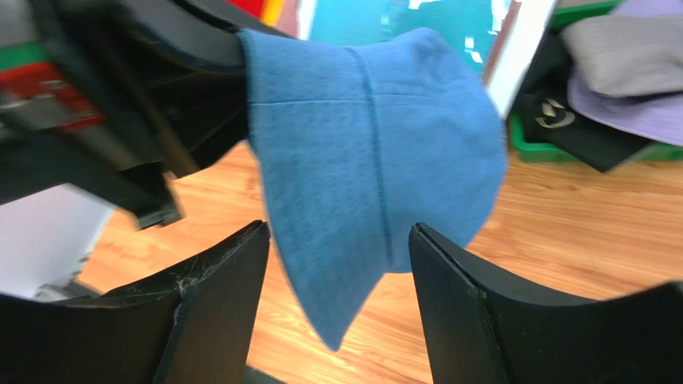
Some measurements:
depth reading for the point at (513, 217) = 48 cm.
nearer to lens (the point at (580, 29) / the point at (64, 177)) = The point at (64, 177).
range to the point at (411, 191) = 14 cm.
depth of the point at (491, 309) = 7 cm.
the point at (563, 119) or the point at (263, 89) nearer camera = The point at (263, 89).
